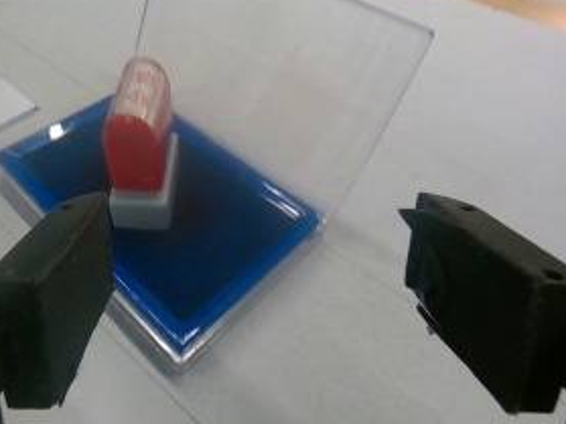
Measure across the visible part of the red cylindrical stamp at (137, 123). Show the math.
Real span ≈ 4.9 cm
Opposite edges: (128, 189), (147, 60)
Span in pixels = √((147 - 128)² + (189 - 60)²) = 130 px
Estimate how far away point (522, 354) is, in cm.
6.9
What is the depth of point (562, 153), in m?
0.25
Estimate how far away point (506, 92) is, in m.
0.28
